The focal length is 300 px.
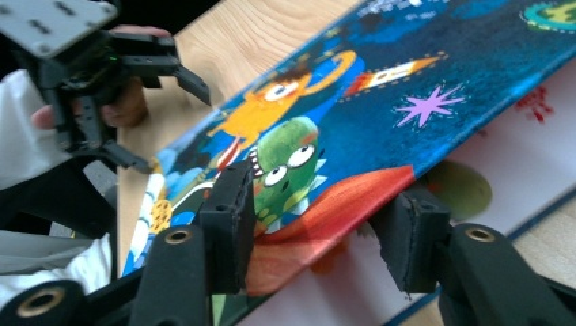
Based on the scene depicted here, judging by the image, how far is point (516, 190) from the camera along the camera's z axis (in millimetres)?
130

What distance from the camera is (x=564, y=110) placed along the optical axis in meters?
0.141

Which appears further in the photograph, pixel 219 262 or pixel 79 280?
pixel 79 280

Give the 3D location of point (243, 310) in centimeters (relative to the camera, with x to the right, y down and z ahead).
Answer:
(-1.3, 4.3, 8.5)

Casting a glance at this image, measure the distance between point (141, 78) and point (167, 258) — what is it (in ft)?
0.921

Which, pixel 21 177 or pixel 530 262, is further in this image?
pixel 21 177

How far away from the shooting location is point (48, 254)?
0.390m

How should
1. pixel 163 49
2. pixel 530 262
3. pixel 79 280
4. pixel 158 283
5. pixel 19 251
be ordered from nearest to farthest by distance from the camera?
pixel 158 283
pixel 530 262
pixel 163 49
pixel 79 280
pixel 19 251

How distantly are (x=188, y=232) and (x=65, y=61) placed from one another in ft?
0.782

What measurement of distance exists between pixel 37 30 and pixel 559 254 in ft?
1.056

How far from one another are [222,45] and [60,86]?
180 mm

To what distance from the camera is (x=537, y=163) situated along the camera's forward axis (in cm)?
13.3

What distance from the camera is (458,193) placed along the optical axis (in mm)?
139

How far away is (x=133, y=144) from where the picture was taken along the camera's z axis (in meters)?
0.314

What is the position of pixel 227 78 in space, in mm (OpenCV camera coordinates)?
(-63, -89, 309)

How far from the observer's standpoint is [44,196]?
416 millimetres

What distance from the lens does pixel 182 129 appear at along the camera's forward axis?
287 millimetres

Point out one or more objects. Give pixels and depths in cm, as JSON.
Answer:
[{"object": "white page", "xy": [530, 163], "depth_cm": 13.4}]
